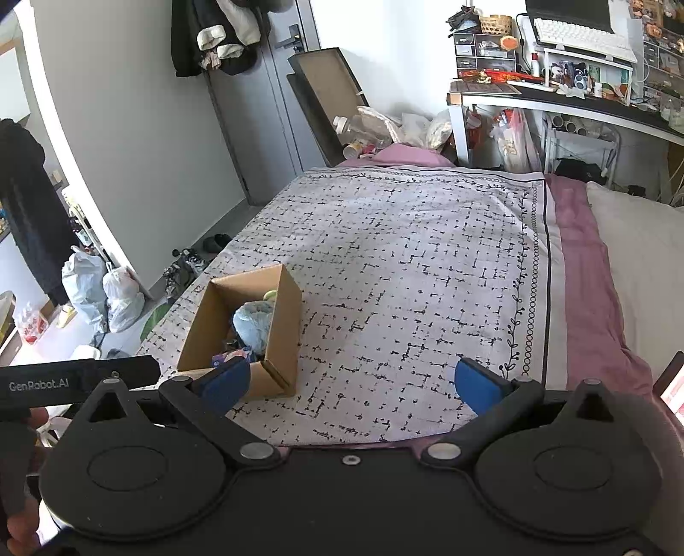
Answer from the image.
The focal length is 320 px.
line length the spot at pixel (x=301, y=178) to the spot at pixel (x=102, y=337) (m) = 1.395
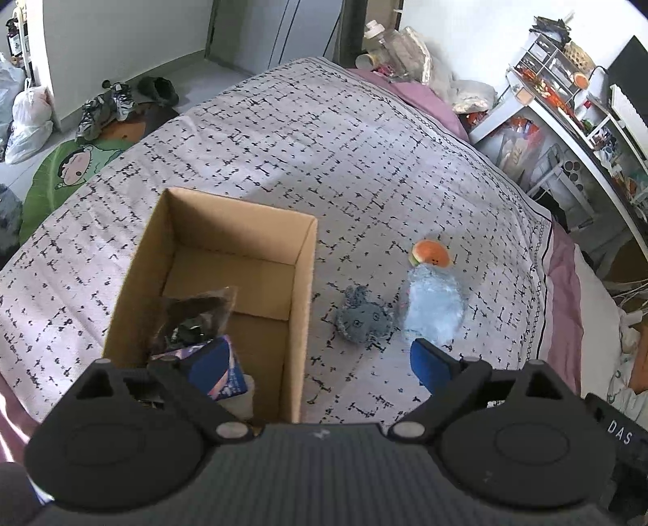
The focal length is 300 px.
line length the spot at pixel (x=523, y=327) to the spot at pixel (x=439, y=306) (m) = 0.263
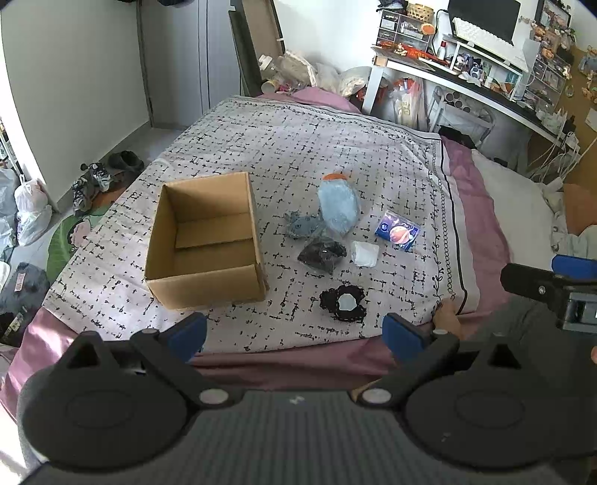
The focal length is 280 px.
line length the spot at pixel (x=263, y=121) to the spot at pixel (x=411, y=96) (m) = 0.729
